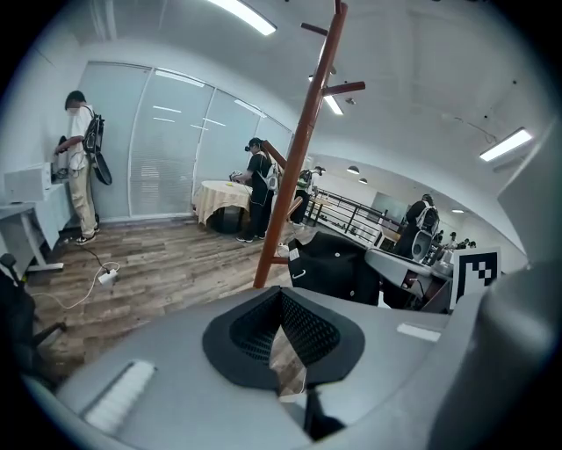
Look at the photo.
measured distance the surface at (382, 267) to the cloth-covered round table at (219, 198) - 175.9 cm
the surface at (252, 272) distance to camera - 147.6 cm
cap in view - yes
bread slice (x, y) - not in frame
